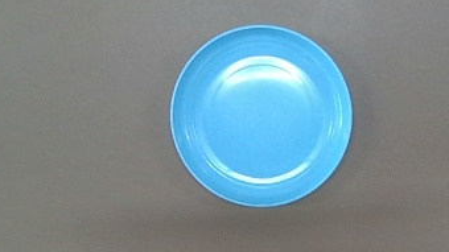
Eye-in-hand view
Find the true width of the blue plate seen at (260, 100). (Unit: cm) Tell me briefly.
Close to 19.6 centimetres.
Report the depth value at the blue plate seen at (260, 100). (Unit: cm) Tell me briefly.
Around 57.0 centimetres.
